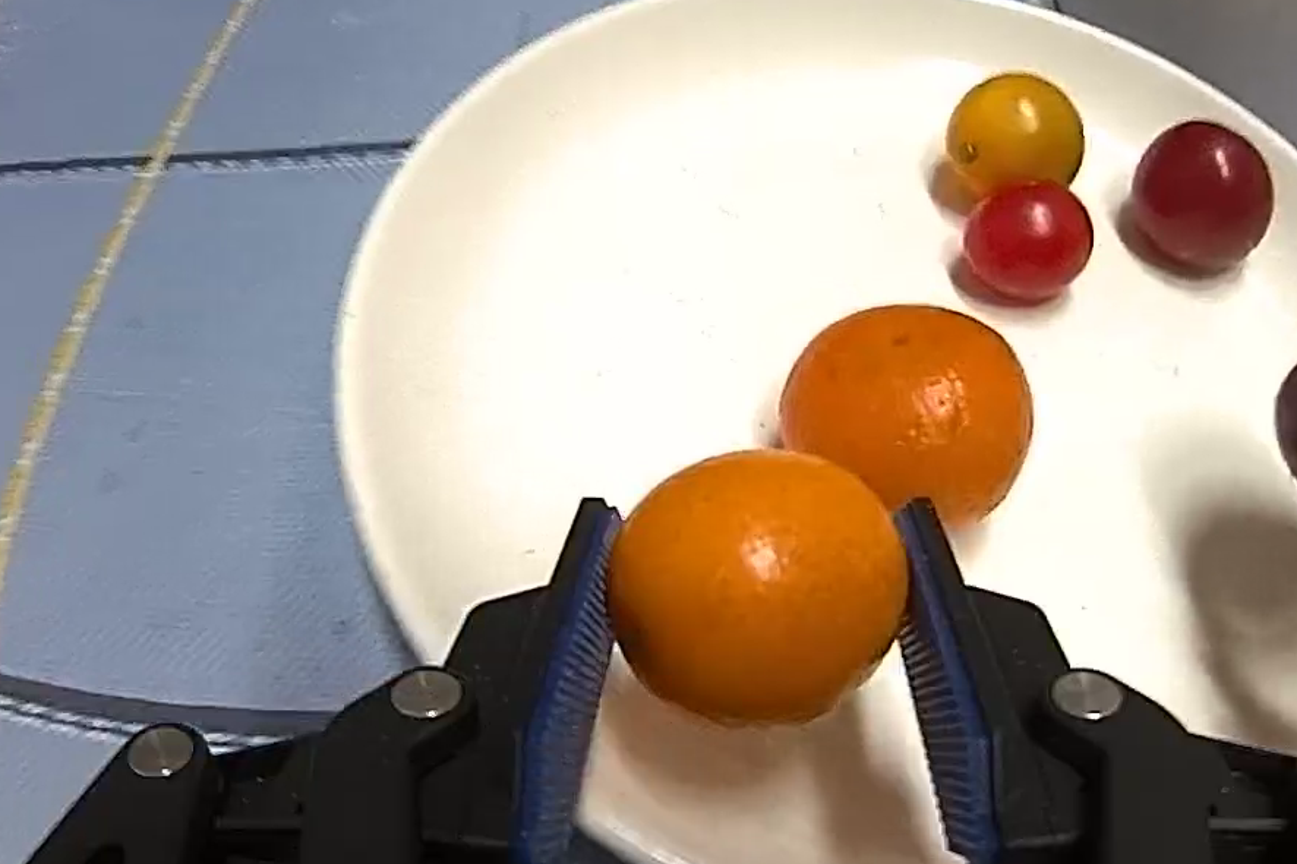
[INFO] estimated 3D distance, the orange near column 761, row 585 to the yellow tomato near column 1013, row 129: 15.4 centimeters
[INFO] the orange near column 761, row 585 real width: 3.6 centimeters
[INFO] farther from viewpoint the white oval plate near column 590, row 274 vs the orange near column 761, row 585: the white oval plate
